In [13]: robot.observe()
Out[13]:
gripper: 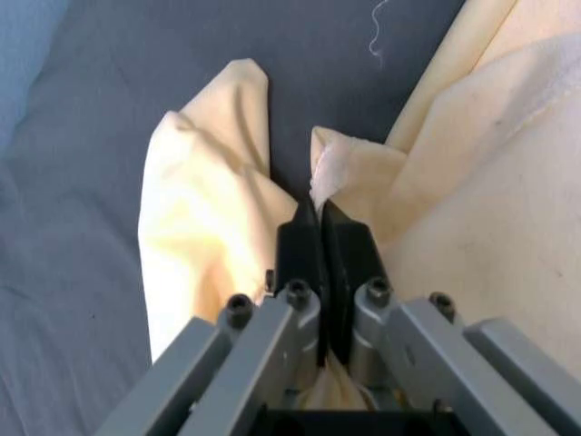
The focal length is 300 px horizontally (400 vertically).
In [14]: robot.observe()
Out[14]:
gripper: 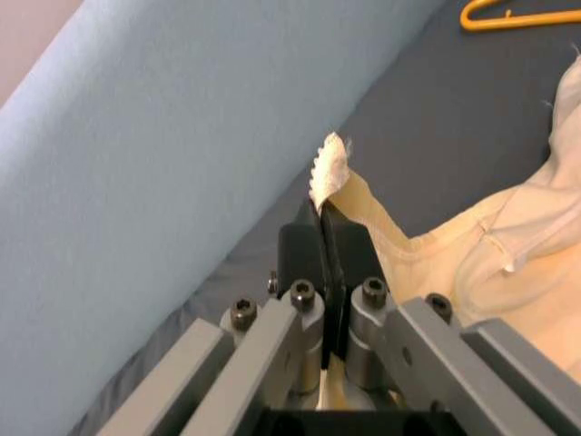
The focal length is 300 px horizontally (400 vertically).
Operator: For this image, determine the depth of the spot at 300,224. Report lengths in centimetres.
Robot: 12.0
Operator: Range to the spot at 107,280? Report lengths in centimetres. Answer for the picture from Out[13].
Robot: 25.3
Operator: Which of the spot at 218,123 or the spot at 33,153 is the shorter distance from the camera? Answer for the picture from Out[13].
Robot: spot at 218,123
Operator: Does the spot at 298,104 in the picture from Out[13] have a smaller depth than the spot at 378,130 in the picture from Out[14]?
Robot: yes
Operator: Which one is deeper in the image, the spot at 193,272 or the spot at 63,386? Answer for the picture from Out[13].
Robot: spot at 63,386
